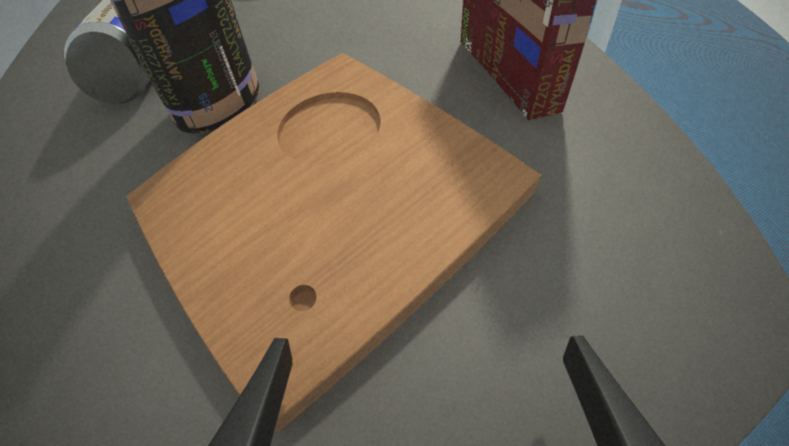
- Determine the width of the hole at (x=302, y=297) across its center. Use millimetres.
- 9 millimeters
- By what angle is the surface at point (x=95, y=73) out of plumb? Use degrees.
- 0 degrees
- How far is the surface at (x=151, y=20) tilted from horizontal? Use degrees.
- 90 degrees
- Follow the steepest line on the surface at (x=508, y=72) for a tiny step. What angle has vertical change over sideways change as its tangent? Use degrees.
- 90 degrees
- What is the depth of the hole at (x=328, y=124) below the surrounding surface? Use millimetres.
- 4 millimeters
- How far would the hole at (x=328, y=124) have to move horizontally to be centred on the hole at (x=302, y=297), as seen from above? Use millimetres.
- 80 millimeters
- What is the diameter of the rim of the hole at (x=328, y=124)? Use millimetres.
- 47 millimeters
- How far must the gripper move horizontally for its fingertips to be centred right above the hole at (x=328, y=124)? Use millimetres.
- 110 millimeters
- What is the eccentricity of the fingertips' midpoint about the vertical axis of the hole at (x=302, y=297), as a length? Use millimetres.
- 46 millimeters
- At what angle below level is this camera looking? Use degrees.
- 57 degrees
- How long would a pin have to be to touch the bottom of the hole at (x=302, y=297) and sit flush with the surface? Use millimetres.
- 5 millimeters
